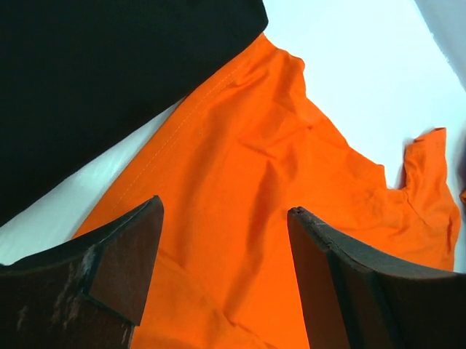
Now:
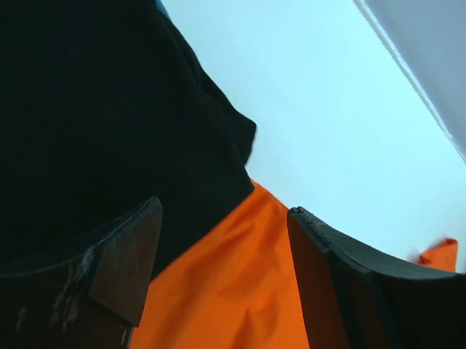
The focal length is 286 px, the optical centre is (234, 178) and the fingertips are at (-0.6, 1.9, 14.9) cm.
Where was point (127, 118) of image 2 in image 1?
out of view
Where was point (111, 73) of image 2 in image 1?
out of view
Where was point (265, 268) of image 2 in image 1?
[281, 113]
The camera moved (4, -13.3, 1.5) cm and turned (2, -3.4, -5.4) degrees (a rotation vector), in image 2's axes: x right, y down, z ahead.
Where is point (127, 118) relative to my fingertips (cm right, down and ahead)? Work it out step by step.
Same point in image 1: out of view, so can't triangulate
Depth by eye: about 17.9 cm
Right of the camera = (x - centre x) * depth / focal length = (127 - 234) * 17.9 / 286 = -6.7 cm
Down from the camera = (y - centre y) * depth / focal length = (118 - 178) * 17.9 / 286 = -3.8 cm
From the fingertips = (right, down, depth) - fingertips = (-6.7, -3.8, 17.9) - (-0.6, 1.9, 14.9) = (-6.1, -5.7, 3.0) cm
Between the fingers? no
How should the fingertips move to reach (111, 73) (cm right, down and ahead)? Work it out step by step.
Same point in image 1: out of view, so can't triangulate
Depth by eye: about 17.7 cm
Right of the camera: about -7.8 cm
Down from the camera: about -6.5 cm
From the fingertips = (right, down, depth) - fingertips = (-7.8, -6.5, 17.7) - (-0.6, 1.9, 14.9) = (-7.2, -8.4, 2.8) cm
Between the fingers? no
